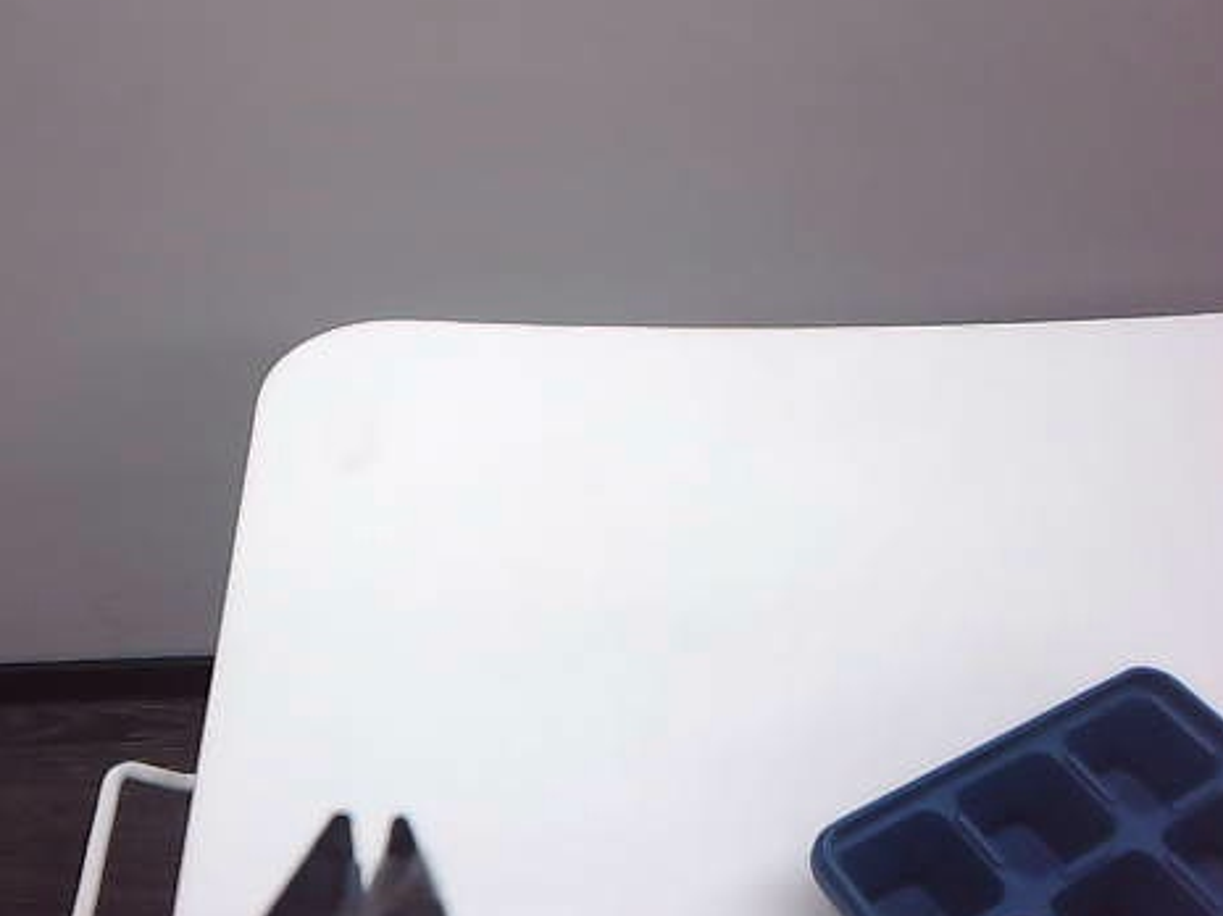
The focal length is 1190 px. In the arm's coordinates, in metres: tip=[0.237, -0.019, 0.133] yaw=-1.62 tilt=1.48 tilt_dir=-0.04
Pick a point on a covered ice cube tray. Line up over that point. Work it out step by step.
Covered ice cube tray: at (1103, 859)
Going straight down, the gripper lands: below the image
Gap right in the image: about 0.141 m
Gap up in the image: about 0.111 m
Image right, in the arm's axes = (cos(yaw), sin(yaw)) = (cos(-1.62), sin(-1.62)) = (-0.049, -0.999)
Image up, in the arm's axes = (-sin(yaw), cos(yaw)) = (0.999, -0.049)
Move = gap right * image right + gap up * image up = 0.141 * (-0.049, -0.999) + 0.111 * (0.999, -0.049) = (0.104, -0.146) m
Goal = tip + move = (0.237, -0.019) + (0.104, -0.146) = (0.341, -0.165) m
Distance to move = sqrt(0.104^2 + (-0.146)^2) = 0.179 m
Lined up to begin with (within 0.02 m)? 0.179 >= 0.02, so no
